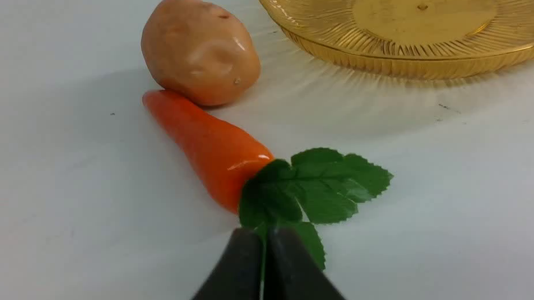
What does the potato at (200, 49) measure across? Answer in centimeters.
8.2 cm.
